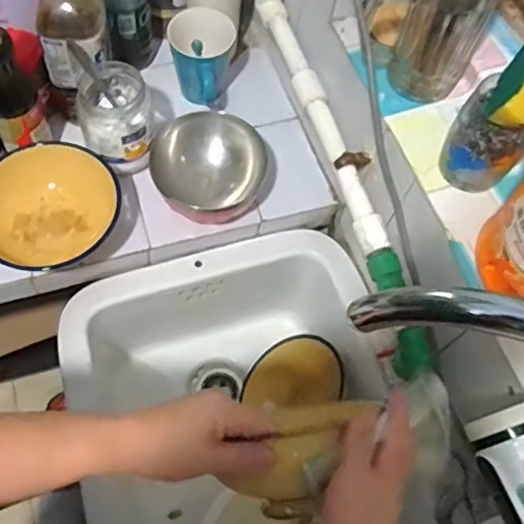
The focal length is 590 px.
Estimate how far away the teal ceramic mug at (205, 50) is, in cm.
79.6
